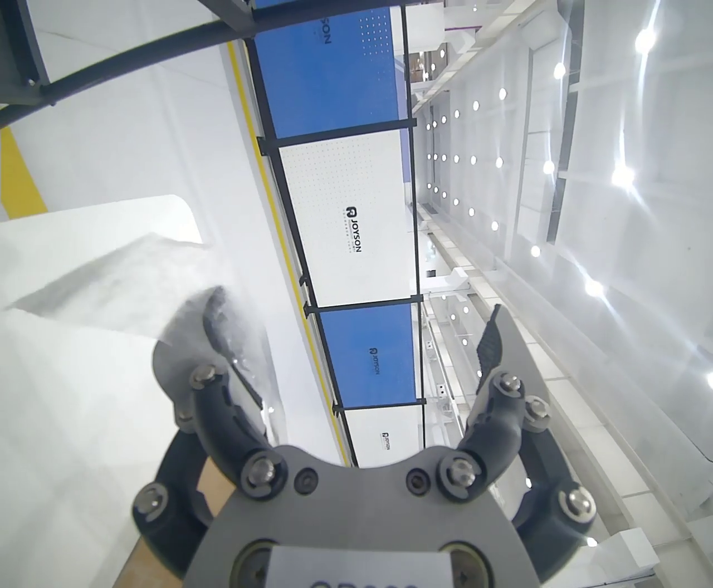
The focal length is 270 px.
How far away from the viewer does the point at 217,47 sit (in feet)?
4.930

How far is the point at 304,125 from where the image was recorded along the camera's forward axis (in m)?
1.961

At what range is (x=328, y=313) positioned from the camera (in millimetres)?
2719

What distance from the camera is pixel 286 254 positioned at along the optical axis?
2340mm

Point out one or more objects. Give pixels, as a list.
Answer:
- tape [111,290]

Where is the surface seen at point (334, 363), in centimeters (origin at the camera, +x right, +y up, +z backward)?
(-32.0, -79.6, -303.5)

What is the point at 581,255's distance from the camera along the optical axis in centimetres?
767.9

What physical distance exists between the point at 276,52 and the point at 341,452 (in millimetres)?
4234

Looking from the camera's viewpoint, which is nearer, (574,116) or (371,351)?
(371,351)

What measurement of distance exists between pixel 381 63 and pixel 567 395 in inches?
382.08

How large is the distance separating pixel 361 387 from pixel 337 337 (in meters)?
0.787

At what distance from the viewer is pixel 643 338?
20.156 ft

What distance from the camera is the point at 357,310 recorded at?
105.95 inches

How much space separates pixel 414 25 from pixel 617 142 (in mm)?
6839

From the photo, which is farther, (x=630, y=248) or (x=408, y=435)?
(x=630, y=248)

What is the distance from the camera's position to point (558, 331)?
863.1 centimetres

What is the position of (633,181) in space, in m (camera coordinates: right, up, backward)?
(6.611, 2.766, -5.969)

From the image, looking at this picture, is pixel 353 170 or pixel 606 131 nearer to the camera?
pixel 353 170
